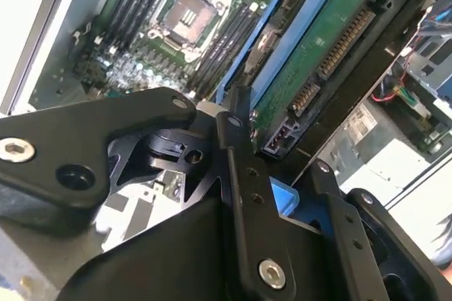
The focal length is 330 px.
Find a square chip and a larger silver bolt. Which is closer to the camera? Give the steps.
Square chip: at (190, 14), depth ~ 42.3 cm
Larger silver bolt: at (15, 150), depth ~ 6.5 cm
Compare the depths: 6.5 < 42.3
Closer to the camera: larger silver bolt
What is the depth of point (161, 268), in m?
0.065
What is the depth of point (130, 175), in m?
0.099
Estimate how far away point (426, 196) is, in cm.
62.5
